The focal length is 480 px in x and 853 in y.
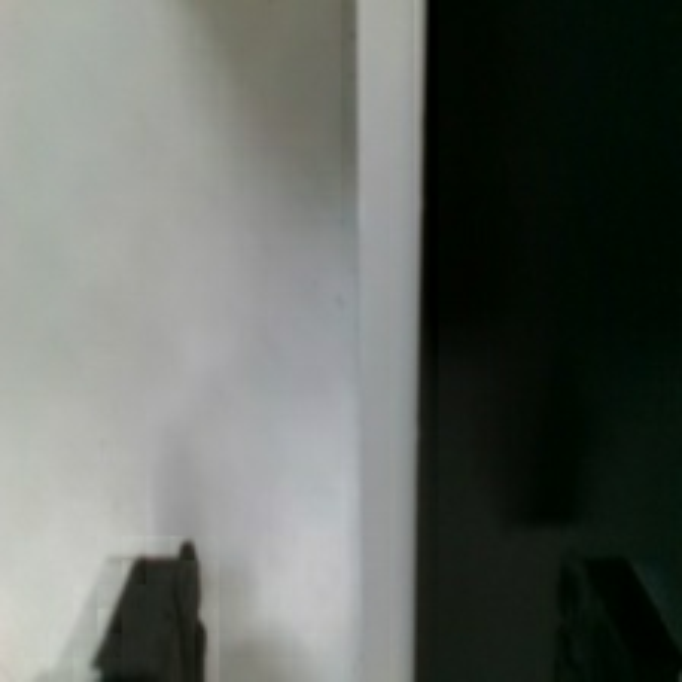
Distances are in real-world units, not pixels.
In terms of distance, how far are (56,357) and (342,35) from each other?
0.193 ft

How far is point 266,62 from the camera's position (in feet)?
0.248

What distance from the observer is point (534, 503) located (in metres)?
0.092

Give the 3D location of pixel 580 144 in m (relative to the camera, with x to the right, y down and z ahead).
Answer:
(0.038, -0.018, 0.079)

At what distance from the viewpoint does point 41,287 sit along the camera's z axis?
0.083 m

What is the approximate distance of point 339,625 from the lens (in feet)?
0.312

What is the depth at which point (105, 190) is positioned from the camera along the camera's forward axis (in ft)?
0.261

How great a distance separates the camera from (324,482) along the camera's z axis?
0.293 feet

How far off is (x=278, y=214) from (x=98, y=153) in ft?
0.096

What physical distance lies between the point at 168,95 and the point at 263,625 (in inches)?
2.29

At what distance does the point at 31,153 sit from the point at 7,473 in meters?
0.035

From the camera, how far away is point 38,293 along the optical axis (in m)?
0.083

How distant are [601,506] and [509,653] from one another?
24 millimetres

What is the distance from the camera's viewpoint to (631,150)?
0.079 m

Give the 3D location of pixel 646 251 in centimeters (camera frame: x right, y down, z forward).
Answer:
(5.2, -0.8, 8.3)

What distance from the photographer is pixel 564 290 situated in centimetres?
8.4

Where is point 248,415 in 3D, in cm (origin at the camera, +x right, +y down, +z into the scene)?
(-1.8, 0.8, 8.7)

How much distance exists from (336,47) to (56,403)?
61 mm
